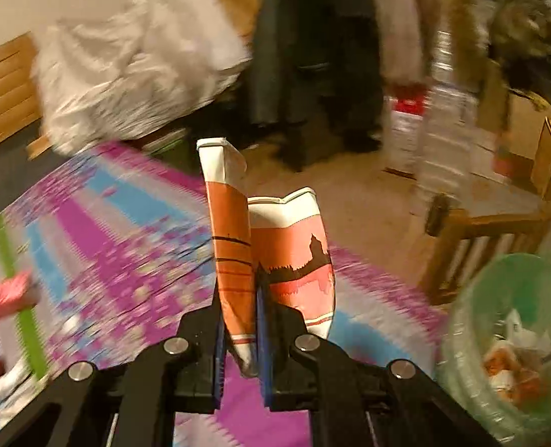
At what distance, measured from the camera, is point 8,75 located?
104.7 cm

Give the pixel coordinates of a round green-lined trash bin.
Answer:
(527, 347)

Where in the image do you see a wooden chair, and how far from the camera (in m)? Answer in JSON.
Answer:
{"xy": [486, 236], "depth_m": 0.461}

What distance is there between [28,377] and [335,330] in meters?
0.432

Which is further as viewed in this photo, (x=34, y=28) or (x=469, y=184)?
(x=34, y=28)

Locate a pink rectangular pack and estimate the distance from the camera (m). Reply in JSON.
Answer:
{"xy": [7, 294], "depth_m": 0.383}

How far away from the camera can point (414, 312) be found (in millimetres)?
347

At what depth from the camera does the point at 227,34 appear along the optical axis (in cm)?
118.4

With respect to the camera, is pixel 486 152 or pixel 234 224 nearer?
pixel 234 224

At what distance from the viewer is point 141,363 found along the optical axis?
0.067 metres

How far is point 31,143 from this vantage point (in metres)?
0.940

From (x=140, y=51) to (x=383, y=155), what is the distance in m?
1.265

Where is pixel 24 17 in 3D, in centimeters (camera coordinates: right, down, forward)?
(-135.8, -114.9, 98.3)

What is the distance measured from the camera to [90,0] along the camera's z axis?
1.216 meters

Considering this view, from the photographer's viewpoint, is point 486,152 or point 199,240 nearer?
point 199,240

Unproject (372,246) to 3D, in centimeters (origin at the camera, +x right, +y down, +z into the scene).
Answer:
(37.1, 8.8, 114.1)

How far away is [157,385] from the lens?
6.1 cm

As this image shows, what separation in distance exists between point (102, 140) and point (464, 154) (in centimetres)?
126.5

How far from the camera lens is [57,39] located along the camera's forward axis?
3.222ft

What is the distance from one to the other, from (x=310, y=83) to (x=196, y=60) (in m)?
0.518
